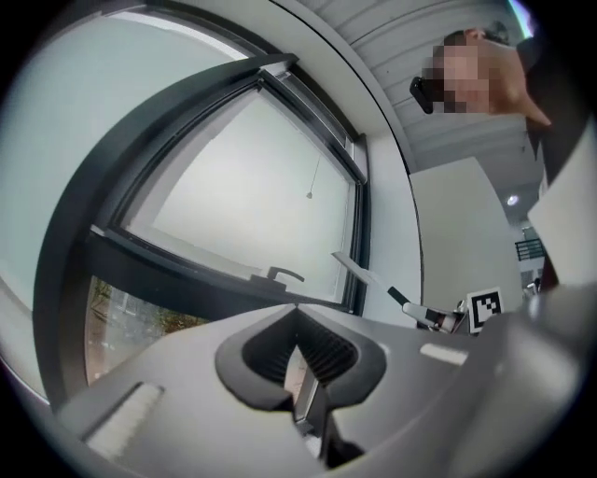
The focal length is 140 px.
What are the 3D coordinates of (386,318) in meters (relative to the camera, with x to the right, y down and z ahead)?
(0.359, 0.323, 0.479)

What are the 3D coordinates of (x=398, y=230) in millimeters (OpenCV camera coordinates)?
(479, -47, 593)

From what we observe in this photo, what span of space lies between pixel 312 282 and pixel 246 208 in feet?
1.161

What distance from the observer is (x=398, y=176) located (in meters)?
0.691

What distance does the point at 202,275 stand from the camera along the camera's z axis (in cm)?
24.8

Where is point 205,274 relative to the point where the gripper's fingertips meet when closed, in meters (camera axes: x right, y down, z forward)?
(-0.202, 0.017, 0.148)

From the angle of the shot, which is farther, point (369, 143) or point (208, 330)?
point (369, 143)

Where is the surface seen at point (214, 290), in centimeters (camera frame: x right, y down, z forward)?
(-17.0, 10.2, 24.9)

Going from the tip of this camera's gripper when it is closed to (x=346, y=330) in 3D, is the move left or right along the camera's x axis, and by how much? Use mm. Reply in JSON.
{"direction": "right", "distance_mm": 18}

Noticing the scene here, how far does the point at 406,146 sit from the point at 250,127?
5.165ft

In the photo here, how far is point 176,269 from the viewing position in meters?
0.216

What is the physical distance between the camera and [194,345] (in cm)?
4.9

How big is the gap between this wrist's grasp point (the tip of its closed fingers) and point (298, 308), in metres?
0.014

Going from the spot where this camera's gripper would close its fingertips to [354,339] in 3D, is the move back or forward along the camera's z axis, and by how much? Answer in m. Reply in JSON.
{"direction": "back", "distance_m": 0.050}

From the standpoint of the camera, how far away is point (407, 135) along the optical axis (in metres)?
1.132

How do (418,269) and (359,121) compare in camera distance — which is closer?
(418,269)

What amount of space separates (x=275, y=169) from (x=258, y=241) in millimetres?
274

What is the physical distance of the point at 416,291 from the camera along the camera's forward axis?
0.436 metres

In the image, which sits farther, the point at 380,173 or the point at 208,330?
the point at 380,173

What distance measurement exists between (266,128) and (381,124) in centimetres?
114.0

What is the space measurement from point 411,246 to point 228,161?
0.765 metres

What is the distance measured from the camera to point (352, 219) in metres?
0.728

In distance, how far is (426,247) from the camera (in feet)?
1.553

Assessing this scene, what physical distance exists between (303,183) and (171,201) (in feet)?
1.543

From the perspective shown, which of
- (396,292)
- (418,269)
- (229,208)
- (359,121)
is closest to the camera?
(396,292)

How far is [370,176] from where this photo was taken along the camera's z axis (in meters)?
0.865

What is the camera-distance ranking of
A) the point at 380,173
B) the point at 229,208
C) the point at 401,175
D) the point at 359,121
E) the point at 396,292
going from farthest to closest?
the point at 359,121
the point at 380,173
the point at 401,175
the point at 229,208
the point at 396,292
